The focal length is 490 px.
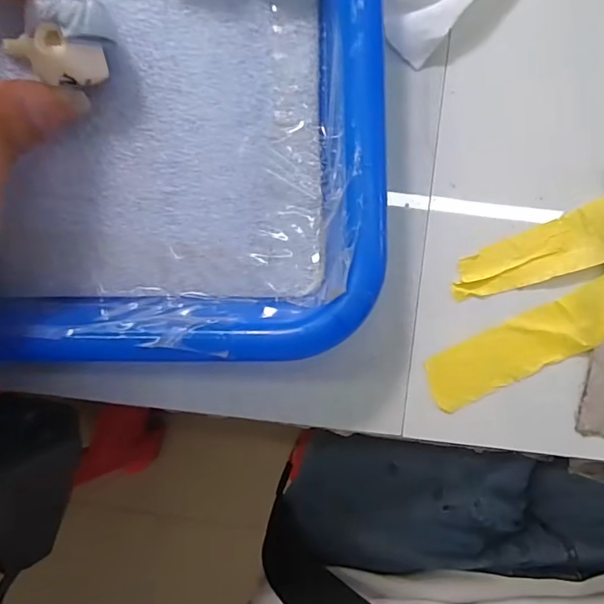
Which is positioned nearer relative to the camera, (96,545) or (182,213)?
(182,213)

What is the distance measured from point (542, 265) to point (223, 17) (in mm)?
131

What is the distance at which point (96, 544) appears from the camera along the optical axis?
90.1cm

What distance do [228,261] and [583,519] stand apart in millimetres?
285

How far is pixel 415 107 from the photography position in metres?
0.163

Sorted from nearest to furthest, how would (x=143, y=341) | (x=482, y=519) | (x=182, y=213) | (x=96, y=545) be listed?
(x=143, y=341)
(x=182, y=213)
(x=482, y=519)
(x=96, y=545)

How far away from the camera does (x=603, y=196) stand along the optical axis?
0.494 ft

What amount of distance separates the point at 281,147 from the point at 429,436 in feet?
0.355

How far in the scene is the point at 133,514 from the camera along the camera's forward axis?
0.945 m

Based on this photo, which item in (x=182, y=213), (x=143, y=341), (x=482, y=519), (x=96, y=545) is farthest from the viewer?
(x=96, y=545)

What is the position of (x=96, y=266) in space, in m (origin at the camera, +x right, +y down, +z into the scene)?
(-0.064, -0.011, 0.167)

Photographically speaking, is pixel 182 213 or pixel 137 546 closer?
pixel 182 213

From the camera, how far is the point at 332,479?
0.315 metres

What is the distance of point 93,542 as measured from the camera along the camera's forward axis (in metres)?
0.898

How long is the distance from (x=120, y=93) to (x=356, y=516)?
25.6cm

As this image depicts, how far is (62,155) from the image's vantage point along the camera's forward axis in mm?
166

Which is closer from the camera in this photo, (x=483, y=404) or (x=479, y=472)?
(x=483, y=404)

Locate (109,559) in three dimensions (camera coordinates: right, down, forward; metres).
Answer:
(-0.342, 0.471, 0.913)

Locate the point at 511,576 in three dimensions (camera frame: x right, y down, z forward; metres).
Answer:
(0.124, 0.162, 0.264)

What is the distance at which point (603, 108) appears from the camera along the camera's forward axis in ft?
0.520

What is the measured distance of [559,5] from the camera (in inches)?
6.30

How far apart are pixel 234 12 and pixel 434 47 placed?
64mm

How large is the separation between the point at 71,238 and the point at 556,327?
16.1 cm
